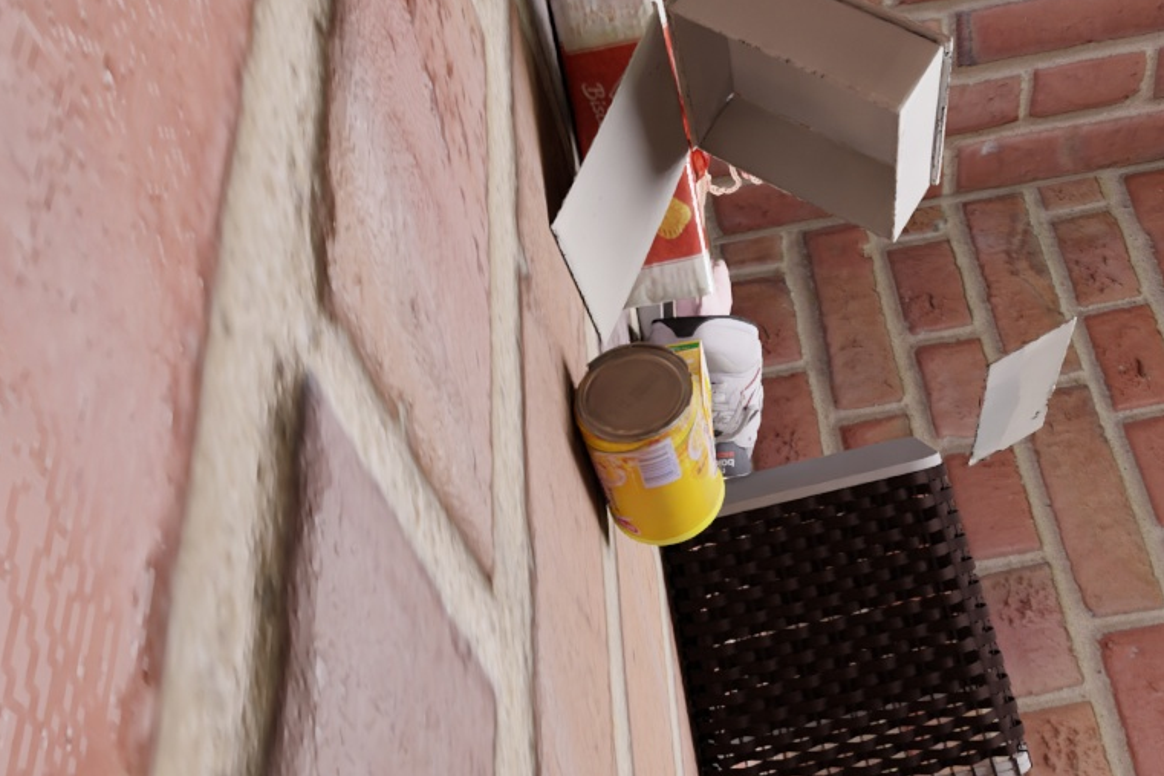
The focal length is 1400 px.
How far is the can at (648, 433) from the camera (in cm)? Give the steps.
Opposite edges: (650, 343), (650, 545)
Actual size across the view ≈ 11.1 cm
Apparent size = 545 - 343 = 202 px
Distance from the camera = focal length × actual size / apparent size = 1400 × 11.1 / 202 = 76.9 cm
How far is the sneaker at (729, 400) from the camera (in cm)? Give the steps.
Opposite edges: (660, 318), (748, 474)
Actual size across the view ≈ 15.3 cm
Apparent size = √((748 - 660)² + (474 - 318)²) = 179 px
Distance from the camera = focal length × actual size / apparent size = 1400 × 15.3 / 179 = 119.7 cm
